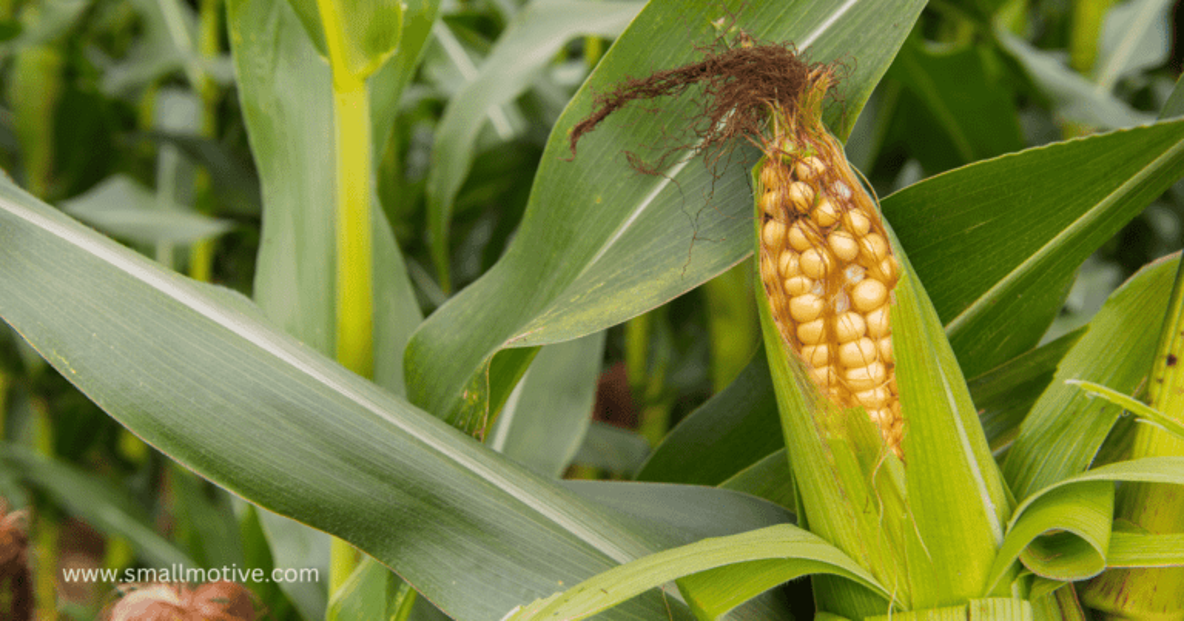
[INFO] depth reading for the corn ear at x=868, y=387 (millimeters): 271
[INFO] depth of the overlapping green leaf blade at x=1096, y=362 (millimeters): 306
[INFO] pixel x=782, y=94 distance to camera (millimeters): 284
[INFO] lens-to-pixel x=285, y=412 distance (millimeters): 299
